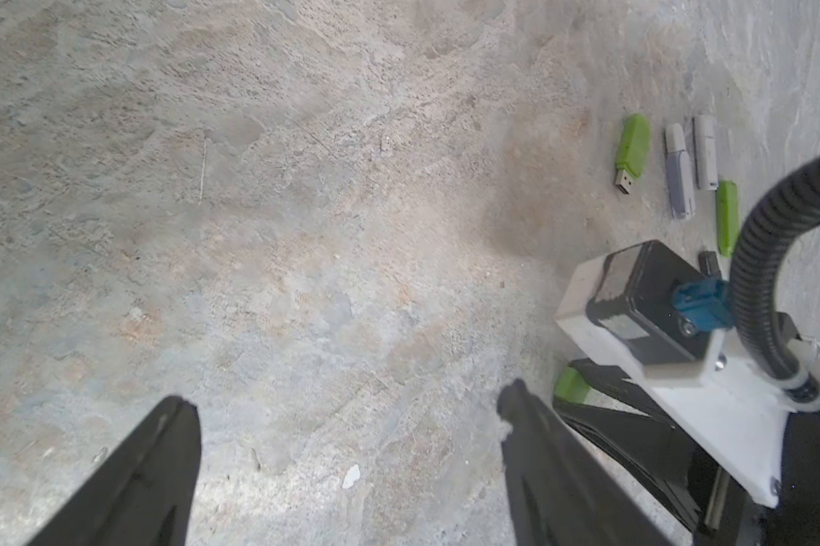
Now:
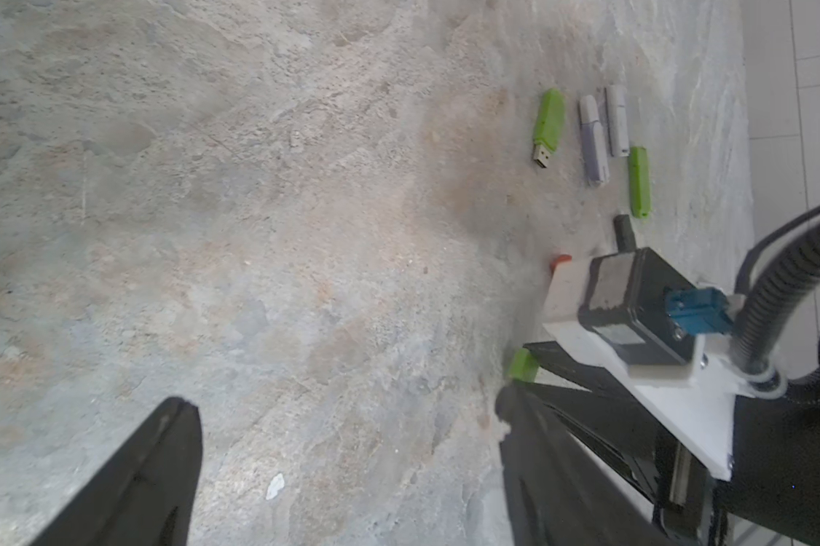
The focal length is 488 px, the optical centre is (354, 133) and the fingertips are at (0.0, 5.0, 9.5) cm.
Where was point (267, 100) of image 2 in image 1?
[362, 105]
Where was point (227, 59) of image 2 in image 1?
[329, 64]
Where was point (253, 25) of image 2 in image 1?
[353, 34]
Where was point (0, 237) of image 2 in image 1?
[133, 209]
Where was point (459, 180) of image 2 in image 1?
[539, 198]
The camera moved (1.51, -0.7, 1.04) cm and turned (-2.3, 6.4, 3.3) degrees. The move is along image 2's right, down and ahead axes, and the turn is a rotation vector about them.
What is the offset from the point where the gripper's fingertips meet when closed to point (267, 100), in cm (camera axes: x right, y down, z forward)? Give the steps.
Same point in image 1: (362, 105)
Lens distortion: small
Without the rotation = (362, 105) rotated by (2.3, -6.4, -3.3) degrees = (305, 86)
Shift in x = 305 - 267 = 38 px
Pixels from centre = 305 - 354 = -49 px
Depth = (focal length · move right - pixels from centre · move ahead) / shift = (488 · 1.51 - (-49) · 1.04) / 38 = (736.88 - (-50.96)) / 38 = 787.84 / 38 = 20.7 cm
Right of the camera = (x - centre x) · depth / focal length = (267 - 354) · 20.7 / 488 = -3.7 cm
Down from the camera = (y - centre y) · depth / focal length = (100 - 133) · 20.7 / 488 = -1.4 cm
From the fingertips = (right, down, depth) - fingertips = (-3.7, -1.4, 20.7) - (0.0, 5.0, 9.5) = (-3.7, -6.4, 11.2) cm
Would closing now pinch that exact spot? no
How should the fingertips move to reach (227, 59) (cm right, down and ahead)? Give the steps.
Same point in image 1: (329, 64)
Lens distortion: small
Without the rotation = (329, 64) rotated by (2.3, -6.4, -3.3) degrees = (269, 46)
Shift in x = 269 - 227 = 42 px
Pixels from centre = 269 - 354 = -85 px
Depth = (focal length · move right - pixels from centre · move ahead) / shift = (488 · 1.51 - (-85) · 1.04) / 42 = (736.88 - (-88.4)) / 42 = 825.28 / 42 = 19.6 cm
Right of the camera ≈ -5.1 cm
Down from the camera ≈ -2.8 cm
From the fingertips = (right, down, depth) - fingertips = (-5.1, -2.8, 19.6) - (0.0, 5.0, 9.5) = (-5.1, -7.8, 10.1) cm
Would closing now pinch that exact spot? no
